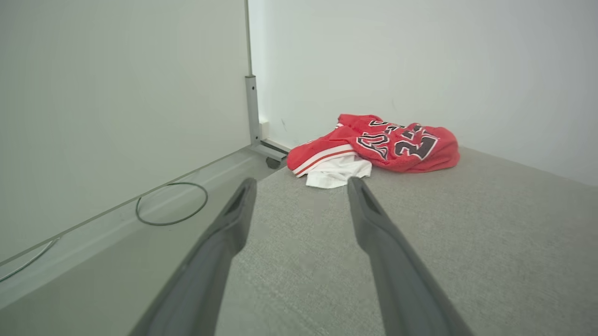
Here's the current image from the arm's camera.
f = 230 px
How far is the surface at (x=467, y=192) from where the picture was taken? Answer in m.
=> Maybe 0.314 m.
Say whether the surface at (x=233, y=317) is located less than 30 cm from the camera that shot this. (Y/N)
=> Y
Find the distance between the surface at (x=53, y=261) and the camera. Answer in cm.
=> The camera is 52.8 cm from the surface at (x=53, y=261).
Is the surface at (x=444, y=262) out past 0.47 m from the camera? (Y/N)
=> N
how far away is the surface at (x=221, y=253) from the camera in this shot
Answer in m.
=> It's 0.070 m away.
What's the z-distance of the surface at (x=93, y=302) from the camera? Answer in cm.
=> Close to 47.7 cm.
